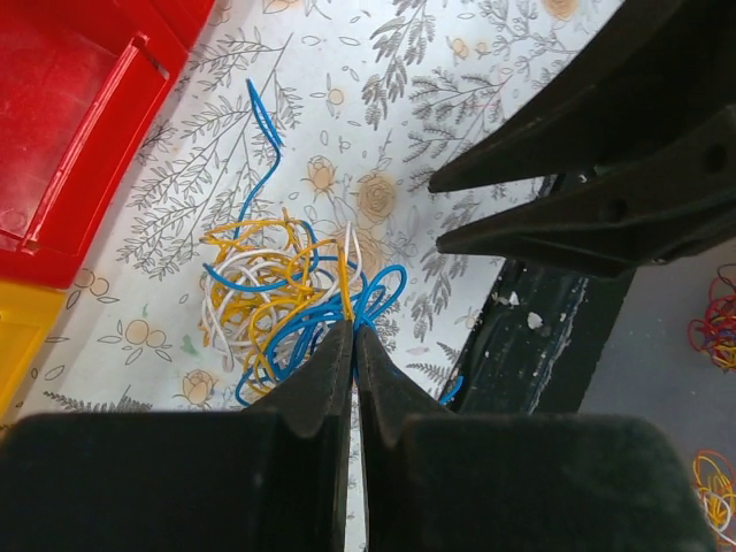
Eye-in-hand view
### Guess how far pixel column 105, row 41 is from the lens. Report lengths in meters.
0.203 meters.

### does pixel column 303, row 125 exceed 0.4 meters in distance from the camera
No.

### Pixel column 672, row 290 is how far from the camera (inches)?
16.8 inches.

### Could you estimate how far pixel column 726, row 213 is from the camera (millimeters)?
132 millimeters.

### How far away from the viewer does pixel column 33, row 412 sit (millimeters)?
225 millimeters.

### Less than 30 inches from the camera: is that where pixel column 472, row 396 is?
Yes.

